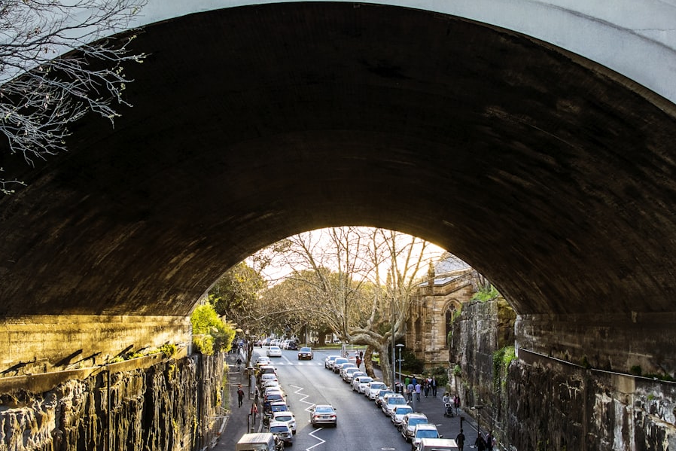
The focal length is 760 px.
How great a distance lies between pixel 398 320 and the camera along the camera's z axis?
152 ft

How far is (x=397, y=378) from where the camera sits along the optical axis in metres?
61.6

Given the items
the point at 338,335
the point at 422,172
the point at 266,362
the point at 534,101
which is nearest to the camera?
the point at 534,101

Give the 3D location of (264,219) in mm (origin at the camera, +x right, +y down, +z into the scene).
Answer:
(-2084, -171, 21427)

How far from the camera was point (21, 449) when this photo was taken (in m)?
13.1

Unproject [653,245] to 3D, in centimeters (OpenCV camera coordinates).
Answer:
(486, 30, 1169)

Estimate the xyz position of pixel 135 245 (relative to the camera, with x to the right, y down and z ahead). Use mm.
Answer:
(-4676, 451, 17383)

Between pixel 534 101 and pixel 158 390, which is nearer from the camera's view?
pixel 534 101

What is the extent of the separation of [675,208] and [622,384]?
19.7 feet

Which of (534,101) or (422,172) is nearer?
(534,101)

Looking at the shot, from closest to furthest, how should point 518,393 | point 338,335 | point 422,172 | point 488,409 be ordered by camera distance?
1. point 422,172
2. point 518,393
3. point 488,409
4. point 338,335

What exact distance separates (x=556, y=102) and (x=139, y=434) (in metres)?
15.6

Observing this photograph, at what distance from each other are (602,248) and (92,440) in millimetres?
11613

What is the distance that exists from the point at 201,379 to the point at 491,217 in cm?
1821

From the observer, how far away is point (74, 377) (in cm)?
1624

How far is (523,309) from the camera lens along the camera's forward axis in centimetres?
2538

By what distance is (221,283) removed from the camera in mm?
51960

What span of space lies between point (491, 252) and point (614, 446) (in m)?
7.73

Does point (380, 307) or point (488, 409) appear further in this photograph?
point (380, 307)

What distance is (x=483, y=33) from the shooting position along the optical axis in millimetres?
8438

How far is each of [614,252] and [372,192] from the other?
7.24 meters

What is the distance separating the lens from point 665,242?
11220 millimetres

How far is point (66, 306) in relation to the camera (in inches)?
645
